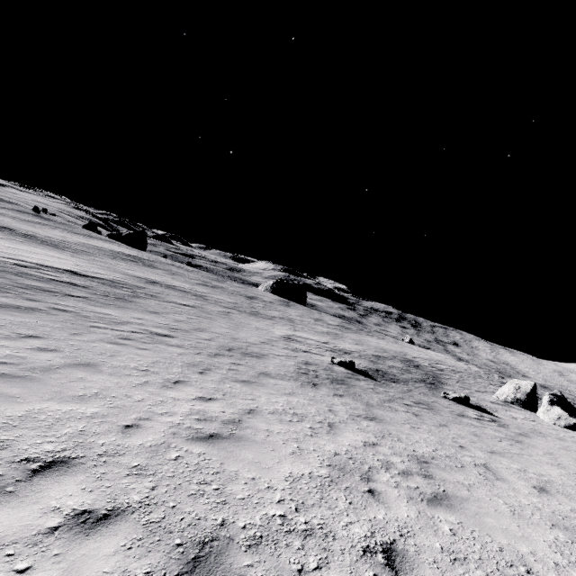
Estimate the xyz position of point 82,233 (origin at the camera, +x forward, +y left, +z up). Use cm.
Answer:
(6253, 4465, 1182)

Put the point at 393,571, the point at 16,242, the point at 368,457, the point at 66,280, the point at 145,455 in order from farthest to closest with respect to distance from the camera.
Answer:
the point at 16,242
the point at 66,280
the point at 368,457
the point at 145,455
the point at 393,571

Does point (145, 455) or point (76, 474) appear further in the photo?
point (145, 455)

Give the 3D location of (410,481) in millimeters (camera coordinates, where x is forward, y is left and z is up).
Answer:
(5496, -2344, -3684)

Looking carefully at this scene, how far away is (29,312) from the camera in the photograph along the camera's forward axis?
31.7 feet

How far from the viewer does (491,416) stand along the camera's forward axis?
51.5 feet

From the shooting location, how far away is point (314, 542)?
3.28 metres

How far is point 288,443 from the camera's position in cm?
570

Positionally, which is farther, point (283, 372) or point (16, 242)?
point (16, 242)

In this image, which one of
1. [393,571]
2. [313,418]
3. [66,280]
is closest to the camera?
[393,571]

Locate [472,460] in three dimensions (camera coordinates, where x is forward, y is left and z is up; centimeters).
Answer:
(771, -493, -461)

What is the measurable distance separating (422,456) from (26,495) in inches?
294

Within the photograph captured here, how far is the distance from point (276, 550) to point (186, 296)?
2539 cm

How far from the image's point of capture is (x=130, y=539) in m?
2.74

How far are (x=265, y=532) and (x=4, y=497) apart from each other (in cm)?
267

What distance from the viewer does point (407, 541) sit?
3699 mm

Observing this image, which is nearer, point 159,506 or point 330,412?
point 159,506

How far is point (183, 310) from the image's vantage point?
63.4 ft

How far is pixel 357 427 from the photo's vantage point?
313 inches

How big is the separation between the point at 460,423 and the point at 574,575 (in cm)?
899

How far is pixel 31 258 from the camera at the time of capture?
2058cm

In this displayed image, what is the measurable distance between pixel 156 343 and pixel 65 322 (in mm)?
2961

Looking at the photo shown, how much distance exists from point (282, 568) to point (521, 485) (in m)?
7.05
